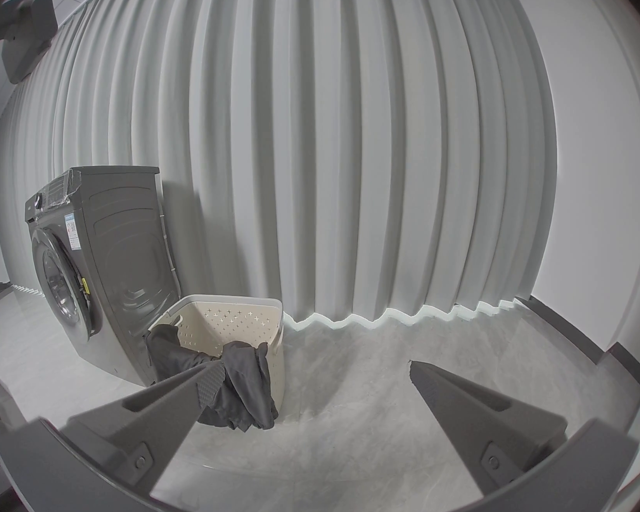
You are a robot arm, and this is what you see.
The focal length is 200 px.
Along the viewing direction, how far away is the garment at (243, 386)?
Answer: The camera is 383 mm from the garment at (243, 386).
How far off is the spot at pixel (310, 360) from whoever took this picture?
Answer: Around 822 mm.
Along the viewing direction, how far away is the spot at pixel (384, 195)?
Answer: Roughly 856 mm.
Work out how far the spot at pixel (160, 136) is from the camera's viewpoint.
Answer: 715 mm.
